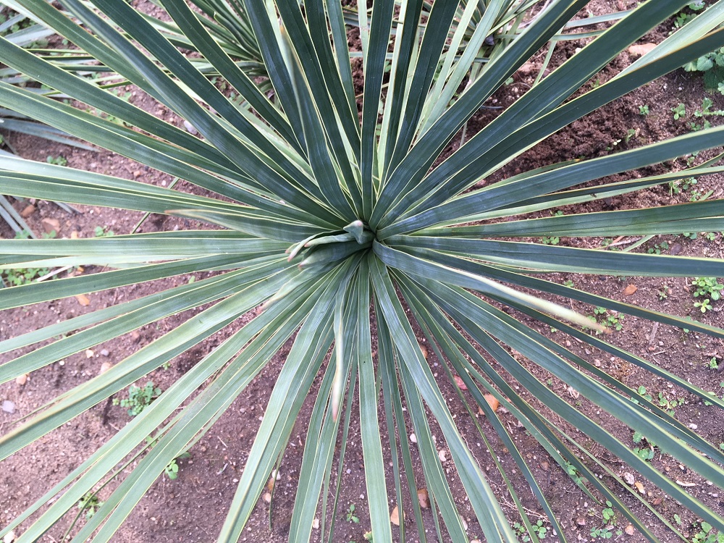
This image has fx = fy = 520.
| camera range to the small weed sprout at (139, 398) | 58.5 cm. |
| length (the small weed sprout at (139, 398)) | 5.5 cm. |
